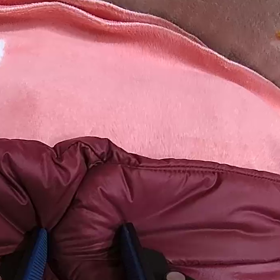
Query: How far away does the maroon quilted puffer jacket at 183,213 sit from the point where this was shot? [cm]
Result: 11.0 centimeters
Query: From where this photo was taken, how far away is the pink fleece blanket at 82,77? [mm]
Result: 157 millimeters
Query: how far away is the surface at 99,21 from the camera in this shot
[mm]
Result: 178 millimeters
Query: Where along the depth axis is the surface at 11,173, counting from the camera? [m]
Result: 0.090 meters
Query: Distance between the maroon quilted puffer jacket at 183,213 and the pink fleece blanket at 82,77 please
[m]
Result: 0.106 meters
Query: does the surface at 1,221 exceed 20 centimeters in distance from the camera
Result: no
